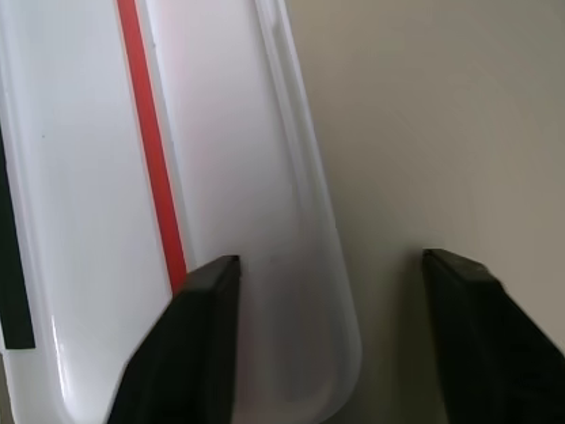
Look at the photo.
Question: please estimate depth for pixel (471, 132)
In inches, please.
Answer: 5.2

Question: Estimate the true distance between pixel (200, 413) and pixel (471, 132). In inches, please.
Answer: 3.7

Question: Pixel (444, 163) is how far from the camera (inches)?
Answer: 5.2

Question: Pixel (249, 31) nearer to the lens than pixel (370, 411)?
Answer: No.

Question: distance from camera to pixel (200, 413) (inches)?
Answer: 3.2

